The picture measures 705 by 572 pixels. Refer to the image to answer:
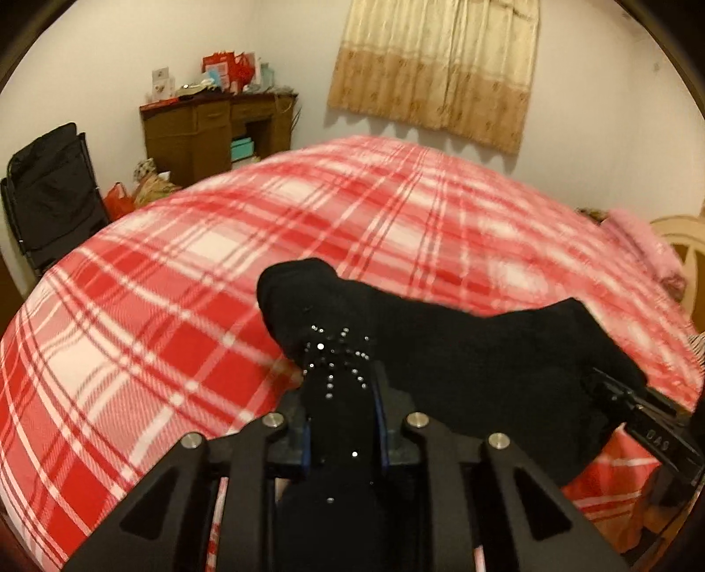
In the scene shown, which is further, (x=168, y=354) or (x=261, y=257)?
(x=261, y=257)

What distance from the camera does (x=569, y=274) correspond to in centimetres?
35.1

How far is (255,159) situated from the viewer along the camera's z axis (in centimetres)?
175.5

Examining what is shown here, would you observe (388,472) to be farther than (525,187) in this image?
No

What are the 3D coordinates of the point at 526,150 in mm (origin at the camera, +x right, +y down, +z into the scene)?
(1400, -1136, 1466)

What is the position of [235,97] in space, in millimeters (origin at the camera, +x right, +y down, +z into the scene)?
(-672, -1269, 1239)

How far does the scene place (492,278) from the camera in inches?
11.35

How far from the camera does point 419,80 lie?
1.414m

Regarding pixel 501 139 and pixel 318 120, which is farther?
pixel 318 120

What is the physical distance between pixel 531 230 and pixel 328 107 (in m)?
2.031

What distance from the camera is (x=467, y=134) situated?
1556 millimetres

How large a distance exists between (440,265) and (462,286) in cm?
3.7

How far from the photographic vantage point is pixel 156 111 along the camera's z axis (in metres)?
1.041

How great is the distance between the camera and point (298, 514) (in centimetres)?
6.8

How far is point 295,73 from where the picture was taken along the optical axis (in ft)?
5.473

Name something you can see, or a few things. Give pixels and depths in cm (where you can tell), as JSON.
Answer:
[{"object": "black folding chair", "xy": [49, 194]}, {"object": "red plaid bed", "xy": [176, 317], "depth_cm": 16.2}, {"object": "wooden dresser", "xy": [212, 132], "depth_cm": 121.9}, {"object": "pink pillow", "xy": [648, 247]}, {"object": "black pants", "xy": [463, 352]}]

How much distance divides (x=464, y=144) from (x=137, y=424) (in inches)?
88.48

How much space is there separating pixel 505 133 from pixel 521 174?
1.177 feet
